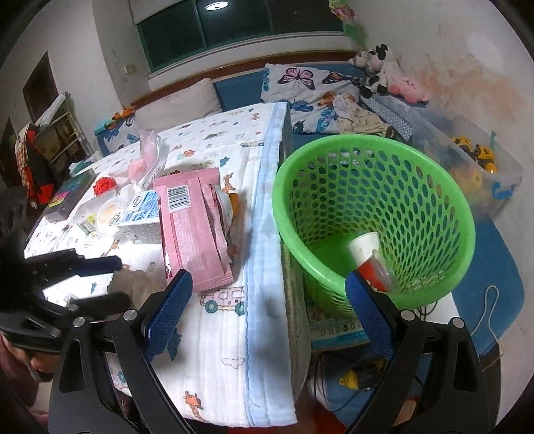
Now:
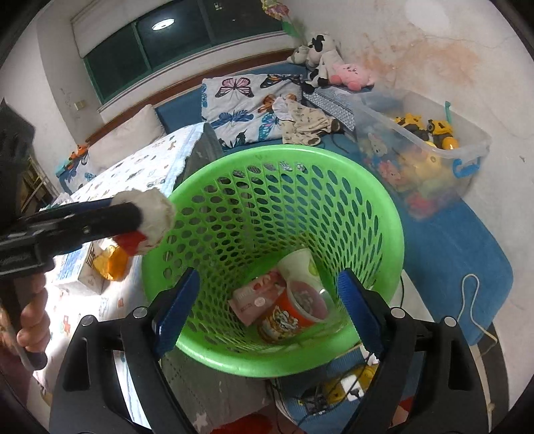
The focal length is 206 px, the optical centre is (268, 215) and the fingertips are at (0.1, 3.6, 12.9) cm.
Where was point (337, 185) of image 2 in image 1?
[422, 179]
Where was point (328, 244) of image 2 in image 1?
[398, 231]
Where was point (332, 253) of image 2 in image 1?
[400, 240]
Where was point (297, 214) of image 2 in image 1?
[378, 199]
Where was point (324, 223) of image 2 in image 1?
[400, 211]
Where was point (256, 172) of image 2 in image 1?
[358, 155]
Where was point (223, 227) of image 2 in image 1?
[318, 198]
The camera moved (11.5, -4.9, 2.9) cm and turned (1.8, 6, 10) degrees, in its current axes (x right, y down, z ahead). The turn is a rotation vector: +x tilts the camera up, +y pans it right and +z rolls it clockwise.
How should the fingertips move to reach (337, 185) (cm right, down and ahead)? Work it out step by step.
Same point in image 1: (422, 179)
Lens distortion: too large to triangulate
Depth by eye ≈ 25.7 cm
Right of the camera ≈ 9.0 cm
Down from the camera ≈ -3.9 cm
Offset = (right, down, depth) − fingertips = (9.0, -3.9, 25.7) − (0.1, 3.6, 12.9) = (8.9, -7.5, 12.8) cm
Between the fingers? no
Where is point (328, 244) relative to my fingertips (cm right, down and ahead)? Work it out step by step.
Same point in image 1: (398, 231)
Lens distortion: too large to triangulate
Depth by eye ≈ 33.6 cm
Right of the camera ≈ 10.2 cm
Down from the camera ≈ 5.0 cm
Offset = (right, down, depth) − fingertips = (10.2, 5.0, 33.6) − (0.1, 3.6, 12.9) = (10.1, 1.4, 20.7) cm
Between the fingers? no
